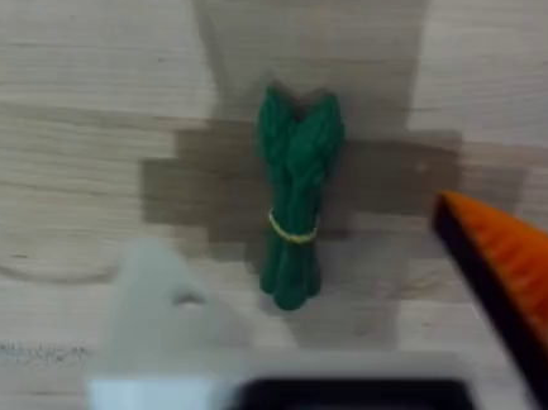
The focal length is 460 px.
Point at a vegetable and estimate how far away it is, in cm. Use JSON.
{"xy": [295, 198], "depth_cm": 17.7}
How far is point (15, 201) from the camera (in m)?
0.201
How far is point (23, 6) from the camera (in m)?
0.161
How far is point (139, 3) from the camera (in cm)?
16.1
